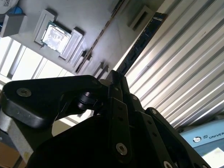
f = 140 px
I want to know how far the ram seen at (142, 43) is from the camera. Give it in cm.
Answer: 14.2
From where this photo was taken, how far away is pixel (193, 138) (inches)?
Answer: 12.0
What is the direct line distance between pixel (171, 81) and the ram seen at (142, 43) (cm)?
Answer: 16.5
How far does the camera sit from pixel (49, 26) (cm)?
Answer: 21.1
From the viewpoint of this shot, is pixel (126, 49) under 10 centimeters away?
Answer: no
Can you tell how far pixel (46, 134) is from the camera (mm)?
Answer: 68
